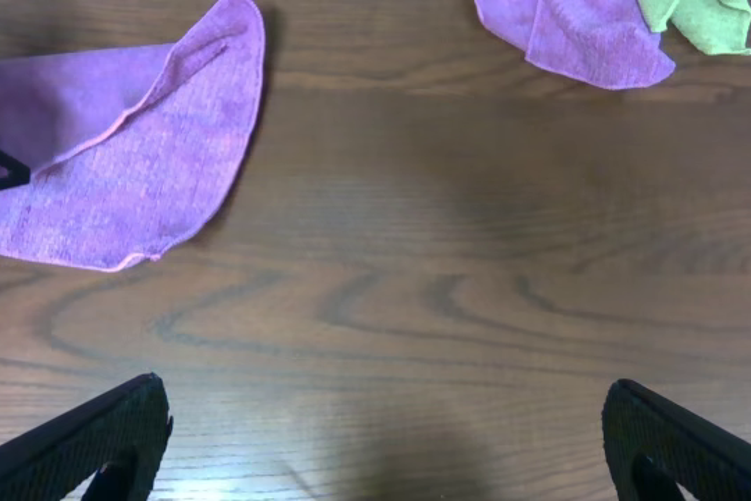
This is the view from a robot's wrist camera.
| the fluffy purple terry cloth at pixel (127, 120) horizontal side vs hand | left |
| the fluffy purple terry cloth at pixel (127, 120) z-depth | 41.1 centimetres |
